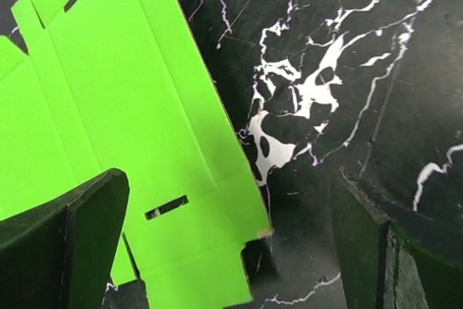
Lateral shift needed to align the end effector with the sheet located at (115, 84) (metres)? Close to 0.059 m to the left.
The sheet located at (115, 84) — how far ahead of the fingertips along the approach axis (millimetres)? Still 76 mm.
